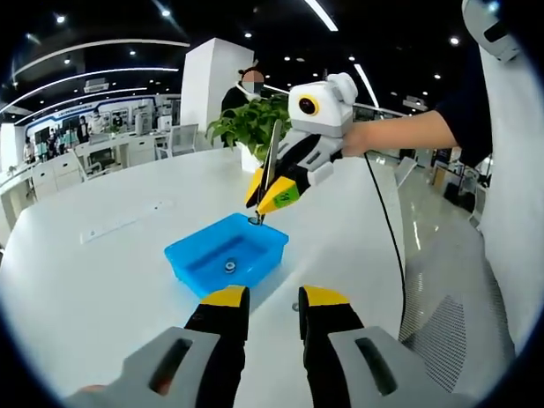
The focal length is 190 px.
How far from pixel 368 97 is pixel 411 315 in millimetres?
5889

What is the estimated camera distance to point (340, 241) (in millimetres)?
388

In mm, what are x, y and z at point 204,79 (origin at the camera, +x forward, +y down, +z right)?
(2538, -2137, -1153)

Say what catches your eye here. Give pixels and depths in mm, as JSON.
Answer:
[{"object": "container", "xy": [199, 256], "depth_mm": 296}]

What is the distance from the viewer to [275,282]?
0.275 meters

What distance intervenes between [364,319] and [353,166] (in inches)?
43.85

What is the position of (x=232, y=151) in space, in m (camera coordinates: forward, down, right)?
(1.220, -0.361, -0.271)

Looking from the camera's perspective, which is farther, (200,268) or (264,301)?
(200,268)

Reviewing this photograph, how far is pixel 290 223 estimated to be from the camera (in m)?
0.442

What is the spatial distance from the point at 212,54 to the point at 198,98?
33.80 inches

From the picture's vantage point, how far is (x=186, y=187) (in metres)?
0.593

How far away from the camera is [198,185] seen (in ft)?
2.002

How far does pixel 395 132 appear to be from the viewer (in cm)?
23.4

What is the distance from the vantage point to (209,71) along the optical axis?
2434 millimetres

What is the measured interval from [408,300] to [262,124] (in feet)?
2.123

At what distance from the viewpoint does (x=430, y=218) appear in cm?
233.6

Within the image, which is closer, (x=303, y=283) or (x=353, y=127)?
(x=353, y=127)

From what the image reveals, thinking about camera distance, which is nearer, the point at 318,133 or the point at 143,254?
the point at 318,133
